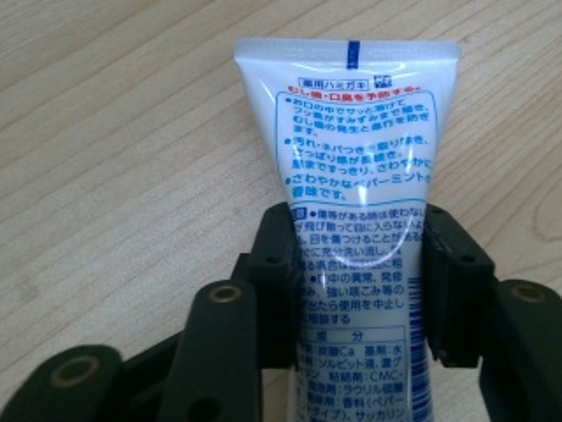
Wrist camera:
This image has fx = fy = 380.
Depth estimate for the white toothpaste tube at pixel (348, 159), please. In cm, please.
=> About 8.6 cm
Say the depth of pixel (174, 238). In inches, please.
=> About 4.8 in
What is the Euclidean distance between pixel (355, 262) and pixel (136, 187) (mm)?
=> About 77 mm
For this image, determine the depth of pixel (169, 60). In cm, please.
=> About 12.8 cm
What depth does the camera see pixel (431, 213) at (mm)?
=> About 90 mm
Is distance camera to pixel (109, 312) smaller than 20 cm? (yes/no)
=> Yes
